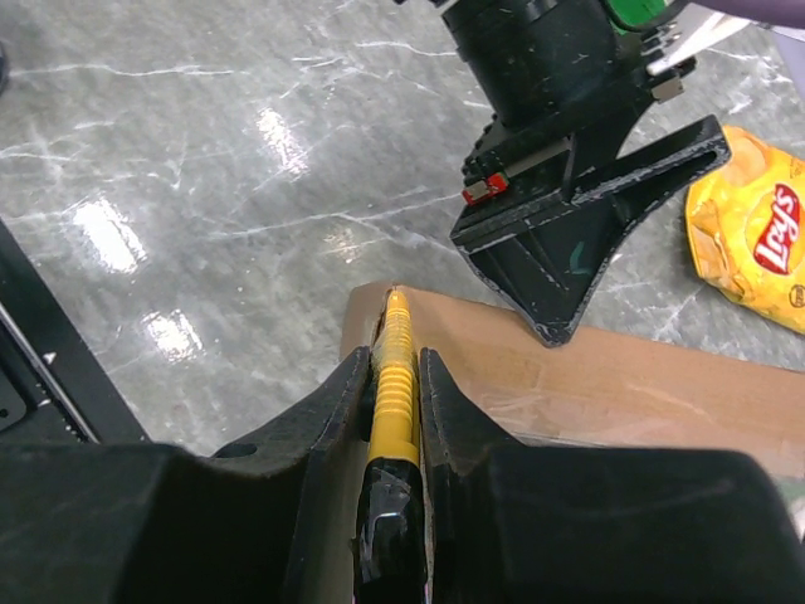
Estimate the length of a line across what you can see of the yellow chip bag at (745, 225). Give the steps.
Actual size ≈ 16.7 cm
Endpoints: (745, 131), (745, 305)
Apparent size = 305 - 131 = 174 px
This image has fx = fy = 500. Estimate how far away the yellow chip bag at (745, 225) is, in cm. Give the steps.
Distance from the camera = focal length * actual size / apparent size = 500 * 16.7 / 174 = 48.0 cm
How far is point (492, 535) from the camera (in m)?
0.031
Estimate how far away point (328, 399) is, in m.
0.101
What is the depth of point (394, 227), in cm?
42.3
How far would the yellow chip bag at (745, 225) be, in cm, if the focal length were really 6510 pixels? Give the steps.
Distance from the camera = focal length * actual size / apparent size = 6510 * 16.7 / 174 = 624.8 cm
